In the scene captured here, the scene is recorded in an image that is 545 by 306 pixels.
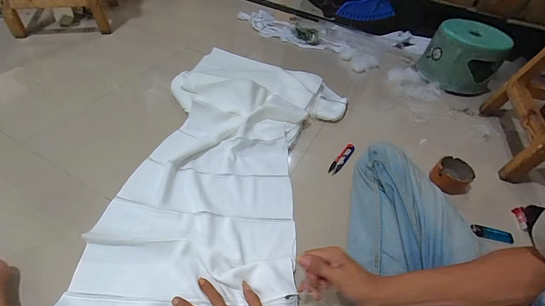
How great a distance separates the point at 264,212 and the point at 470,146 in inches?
27.43

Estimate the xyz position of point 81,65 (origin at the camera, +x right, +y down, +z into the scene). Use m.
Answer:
(-0.809, -0.370, 1.153)

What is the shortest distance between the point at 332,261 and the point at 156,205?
1.206ft

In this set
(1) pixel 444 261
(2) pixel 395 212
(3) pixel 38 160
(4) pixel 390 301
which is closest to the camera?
(4) pixel 390 301

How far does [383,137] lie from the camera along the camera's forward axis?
0.84 metres

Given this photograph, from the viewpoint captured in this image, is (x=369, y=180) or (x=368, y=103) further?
(x=368, y=103)

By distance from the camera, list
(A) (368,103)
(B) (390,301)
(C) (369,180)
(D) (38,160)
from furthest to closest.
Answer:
(A) (368,103)
(D) (38,160)
(C) (369,180)
(B) (390,301)

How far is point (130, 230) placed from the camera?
52.4 cm

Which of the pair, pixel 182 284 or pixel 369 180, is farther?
pixel 369 180

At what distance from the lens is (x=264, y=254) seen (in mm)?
517

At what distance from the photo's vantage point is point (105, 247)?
19.58 inches

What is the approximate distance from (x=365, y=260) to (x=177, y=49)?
98.5 centimetres

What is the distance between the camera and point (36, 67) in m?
1.15

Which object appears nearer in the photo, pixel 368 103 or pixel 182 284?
pixel 182 284

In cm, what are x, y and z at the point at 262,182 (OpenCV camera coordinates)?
(-2.3, 6.8, 63.5)

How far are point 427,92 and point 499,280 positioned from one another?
2.688 feet

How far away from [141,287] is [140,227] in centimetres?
11.3

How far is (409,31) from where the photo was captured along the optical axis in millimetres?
1416

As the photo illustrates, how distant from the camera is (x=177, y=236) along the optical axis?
1.727 ft

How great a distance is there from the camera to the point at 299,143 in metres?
0.79

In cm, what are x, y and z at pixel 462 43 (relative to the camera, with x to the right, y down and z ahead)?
(72.5, -41.8, 104.2)

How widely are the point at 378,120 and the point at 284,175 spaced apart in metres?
0.40

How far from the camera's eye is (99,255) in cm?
48.9
